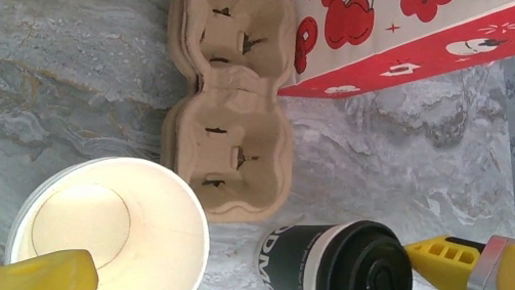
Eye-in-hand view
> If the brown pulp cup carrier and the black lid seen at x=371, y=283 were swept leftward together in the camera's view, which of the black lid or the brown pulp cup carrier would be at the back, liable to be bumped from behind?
The black lid
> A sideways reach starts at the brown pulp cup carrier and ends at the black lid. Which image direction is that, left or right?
Right
